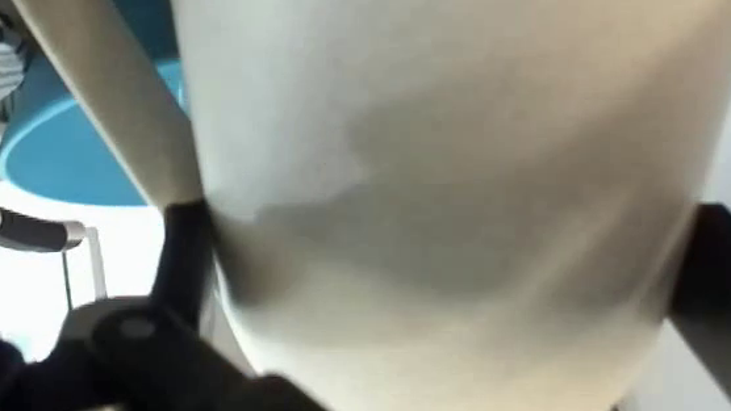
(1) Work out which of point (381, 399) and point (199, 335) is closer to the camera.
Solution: Point (199, 335) is nearer.
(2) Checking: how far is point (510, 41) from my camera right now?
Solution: Roughly 10.2cm.
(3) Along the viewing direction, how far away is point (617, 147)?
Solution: Point (617, 147) sits about 11.8cm away.
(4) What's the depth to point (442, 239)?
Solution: Approximately 12.4cm.
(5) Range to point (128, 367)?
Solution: Somewhere near 11.1cm.
